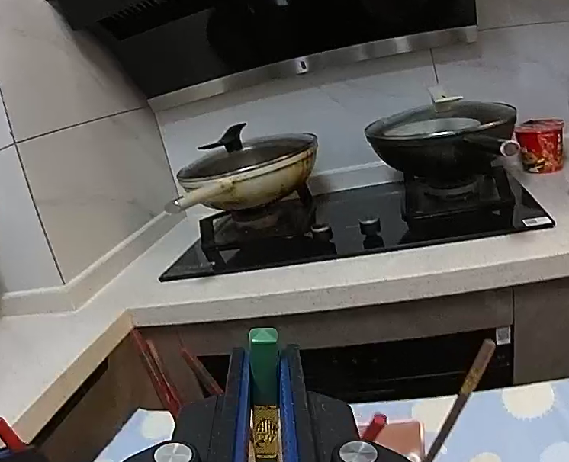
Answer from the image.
Operator: The brown chopstick at <470, 381> and the point at <215, 306>: which of them is farther from the lens?
Robot: the point at <215, 306>
Operator: Using depth, how far is the brown chopstick at <470, 381> from the point at <343, 181> (mm)? Roughly is fine.
Robot: 994 mm
Operator: Please identify which of the point at <88, 332> and the point at <118, 34> is nearest the camera.
Robot: the point at <88, 332>
Operator: How far away does the point at <85, 43> sit from the point where this was shot (mm)? Roughly is fine.
Robot: 1025 mm
Operator: At what distance from the camera does the point at <221, 461> appear (mm)? Roughly is fine.
Robot: 76 mm
Operator: The point at <85, 43> is how far from the point at <215, 306> (mm)? Roughly is fine.
Robot: 734 mm
